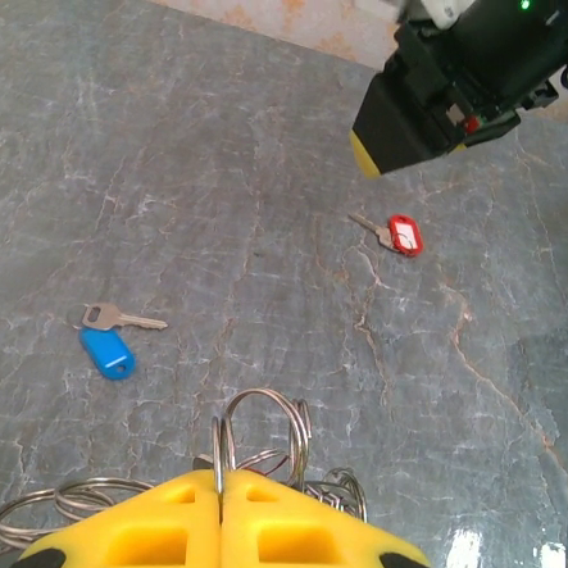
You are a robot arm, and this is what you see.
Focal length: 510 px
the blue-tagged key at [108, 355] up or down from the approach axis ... down
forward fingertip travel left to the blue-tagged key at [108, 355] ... 19 centimeters
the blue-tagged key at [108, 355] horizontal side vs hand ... left
